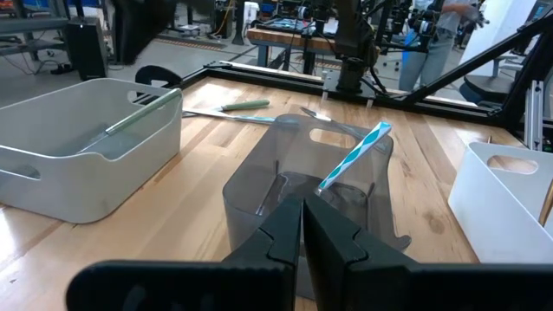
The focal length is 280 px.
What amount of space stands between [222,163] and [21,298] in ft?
0.778

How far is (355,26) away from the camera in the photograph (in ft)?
1.879

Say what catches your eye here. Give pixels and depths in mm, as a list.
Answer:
- dark bin (304,180): 360 mm

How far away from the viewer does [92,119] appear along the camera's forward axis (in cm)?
40.0

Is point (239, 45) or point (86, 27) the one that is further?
point (239, 45)

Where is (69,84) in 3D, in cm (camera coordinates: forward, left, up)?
(287.4, 212.3, 73.0)

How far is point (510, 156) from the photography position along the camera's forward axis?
1.104 feet

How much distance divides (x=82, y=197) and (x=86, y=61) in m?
3.441

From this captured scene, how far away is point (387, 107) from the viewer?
0.664 metres

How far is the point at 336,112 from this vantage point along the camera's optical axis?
0.603 m

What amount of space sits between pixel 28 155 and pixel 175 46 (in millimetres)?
4727

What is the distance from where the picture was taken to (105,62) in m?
3.056

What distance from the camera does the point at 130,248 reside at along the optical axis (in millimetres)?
256

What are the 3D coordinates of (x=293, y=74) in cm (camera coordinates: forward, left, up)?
(76.8, -4.6, 22.2)

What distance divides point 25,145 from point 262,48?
5.008 ft

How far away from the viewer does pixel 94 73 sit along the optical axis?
9.952 feet

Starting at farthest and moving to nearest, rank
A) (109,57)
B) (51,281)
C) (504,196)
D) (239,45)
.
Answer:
(239,45) > (109,57) > (504,196) > (51,281)

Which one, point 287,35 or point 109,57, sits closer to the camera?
point 287,35
